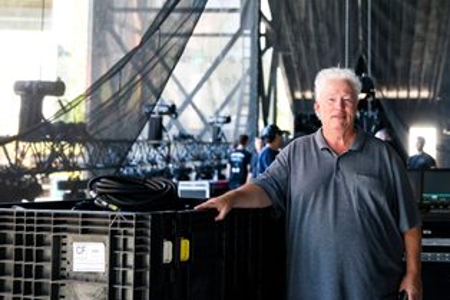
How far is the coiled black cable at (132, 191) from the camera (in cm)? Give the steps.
Edge pixels: (88, 191), (177, 196)
Physical size ~ 22.0 cm
Size in the image = sqrt((177 - 88)**2 + (196 - 191)**2) = 89 px
Focal length ~ 740 px
Distance = focal length * physical size / size in the image = 740 * 22.0 / 89 = 182.9 cm
